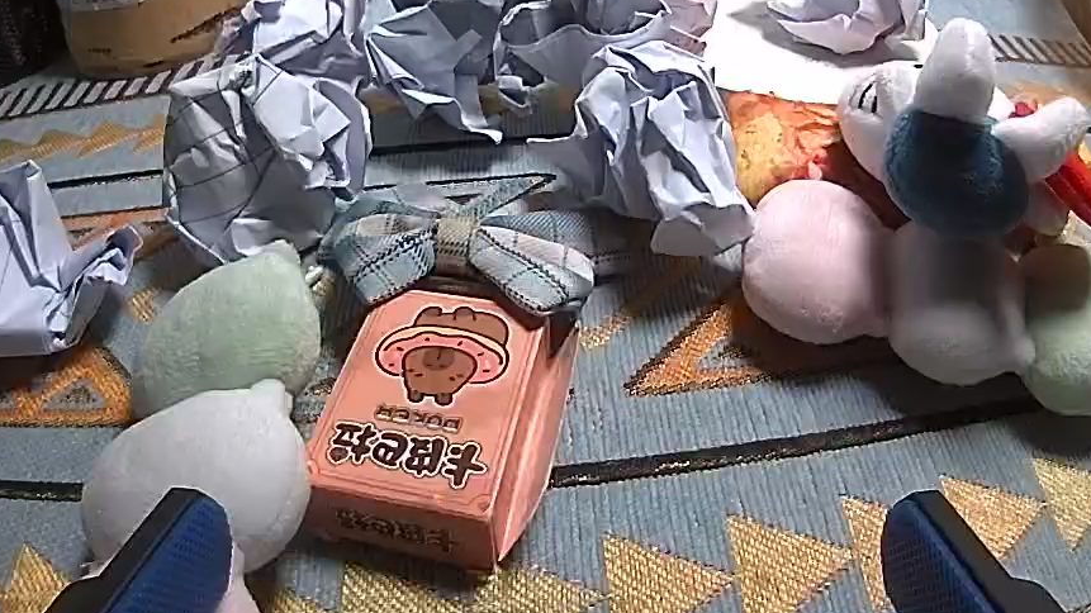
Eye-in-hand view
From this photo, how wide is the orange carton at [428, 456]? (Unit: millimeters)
48 mm

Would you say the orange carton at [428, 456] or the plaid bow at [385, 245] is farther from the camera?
the plaid bow

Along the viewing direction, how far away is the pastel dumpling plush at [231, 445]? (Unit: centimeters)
12.7 cm

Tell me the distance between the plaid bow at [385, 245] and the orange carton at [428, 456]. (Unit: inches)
2.2 in

